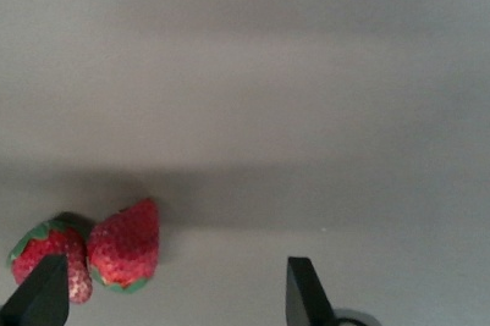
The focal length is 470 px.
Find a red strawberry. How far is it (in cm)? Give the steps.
Pixel: (124, 243)
Endpoints: (123, 210), (123, 292)
Apparent size = 292 - 210 = 82 px
Actual size ≈ 3.3 cm
Distance = focal length × actual size / apparent size = 470 × 3.3 / 82 = 18.9 cm
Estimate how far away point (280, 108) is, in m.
0.197
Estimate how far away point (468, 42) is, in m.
0.190
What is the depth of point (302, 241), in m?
0.223
